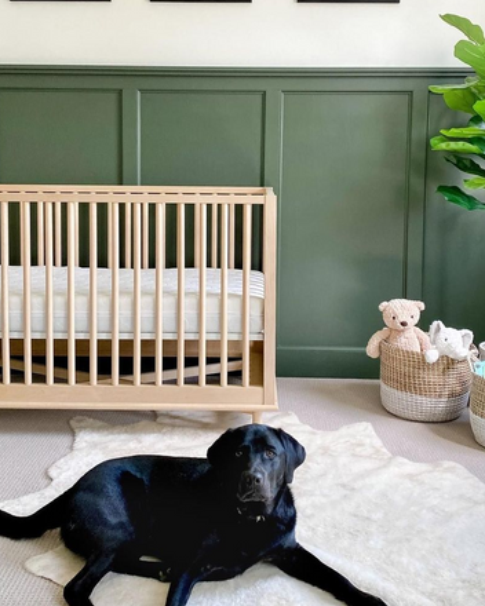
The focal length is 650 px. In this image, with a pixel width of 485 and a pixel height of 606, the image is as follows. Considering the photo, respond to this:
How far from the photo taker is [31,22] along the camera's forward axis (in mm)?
2808

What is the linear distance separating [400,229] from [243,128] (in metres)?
0.84

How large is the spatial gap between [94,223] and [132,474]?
988mm

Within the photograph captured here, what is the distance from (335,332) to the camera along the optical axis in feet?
9.86

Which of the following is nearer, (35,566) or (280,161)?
(35,566)

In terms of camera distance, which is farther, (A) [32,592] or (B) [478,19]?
(B) [478,19]

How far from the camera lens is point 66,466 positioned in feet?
6.73

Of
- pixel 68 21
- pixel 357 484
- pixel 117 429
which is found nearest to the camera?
pixel 357 484

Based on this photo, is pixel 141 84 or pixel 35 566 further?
pixel 141 84

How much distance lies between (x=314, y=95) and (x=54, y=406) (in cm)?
168

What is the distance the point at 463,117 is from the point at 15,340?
7.11 feet

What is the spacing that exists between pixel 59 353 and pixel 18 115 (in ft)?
3.56

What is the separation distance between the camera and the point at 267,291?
224 cm

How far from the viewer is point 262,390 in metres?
2.31

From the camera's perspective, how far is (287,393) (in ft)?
9.17

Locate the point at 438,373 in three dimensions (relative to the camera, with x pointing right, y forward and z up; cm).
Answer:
(73, 245, -26)

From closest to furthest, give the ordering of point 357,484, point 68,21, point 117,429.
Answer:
point 357,484, point 117,429, point 68,21

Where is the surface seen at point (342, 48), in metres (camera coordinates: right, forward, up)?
(0.44, 2.80, 1.12)

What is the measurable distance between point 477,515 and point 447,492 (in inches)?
5.3

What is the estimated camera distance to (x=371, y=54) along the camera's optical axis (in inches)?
110

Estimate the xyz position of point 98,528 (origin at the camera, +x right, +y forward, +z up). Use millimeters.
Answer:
(-325, 1530, -505)

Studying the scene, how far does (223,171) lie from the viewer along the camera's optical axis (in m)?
2.90

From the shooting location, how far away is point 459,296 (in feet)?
9.71
